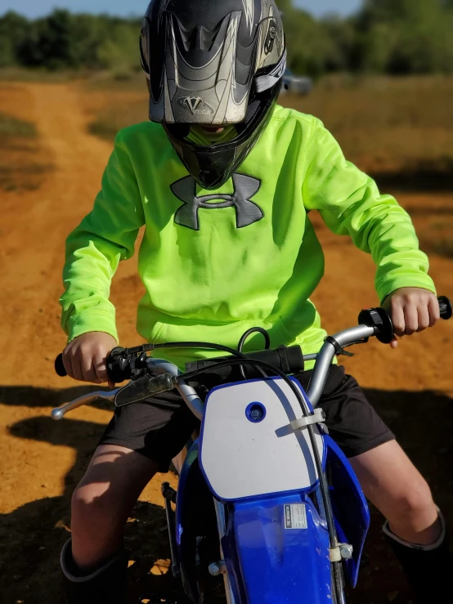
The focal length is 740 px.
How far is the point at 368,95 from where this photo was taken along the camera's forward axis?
27688mm

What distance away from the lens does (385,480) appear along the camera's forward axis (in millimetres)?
2168

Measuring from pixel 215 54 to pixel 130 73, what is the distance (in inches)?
1754

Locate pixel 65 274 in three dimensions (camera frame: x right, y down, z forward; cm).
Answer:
(-52, -9, 238)

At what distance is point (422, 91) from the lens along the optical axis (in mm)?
27953

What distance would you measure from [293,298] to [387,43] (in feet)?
131

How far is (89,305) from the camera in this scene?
2234 mm

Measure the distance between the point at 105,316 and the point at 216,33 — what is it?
87 centimetres

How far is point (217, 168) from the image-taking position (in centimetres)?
218

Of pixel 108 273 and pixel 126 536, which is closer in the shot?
pixel 108 273

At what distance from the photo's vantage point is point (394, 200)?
2391mm

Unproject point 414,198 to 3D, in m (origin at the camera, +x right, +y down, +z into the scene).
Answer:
(2.83, -1.56, 11.05)

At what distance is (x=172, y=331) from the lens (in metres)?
2.41

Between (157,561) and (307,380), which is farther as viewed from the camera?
(157,561)

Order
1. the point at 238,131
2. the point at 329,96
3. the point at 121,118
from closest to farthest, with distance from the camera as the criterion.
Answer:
the point at 238,131 → the point at 121,118 → the point at 329,96

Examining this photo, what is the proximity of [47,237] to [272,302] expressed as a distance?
569 centimetres

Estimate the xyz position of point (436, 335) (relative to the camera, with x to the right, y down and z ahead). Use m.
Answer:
(1.53, 0.24, 5.38)

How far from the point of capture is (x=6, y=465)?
3846 millimetres

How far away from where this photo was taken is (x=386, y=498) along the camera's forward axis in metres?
2.19

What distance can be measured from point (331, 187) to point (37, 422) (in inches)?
101

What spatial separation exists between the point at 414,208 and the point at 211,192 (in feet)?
27.2

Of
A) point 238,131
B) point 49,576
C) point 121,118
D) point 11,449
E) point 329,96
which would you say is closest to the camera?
point 238,131

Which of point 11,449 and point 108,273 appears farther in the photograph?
point 11,449
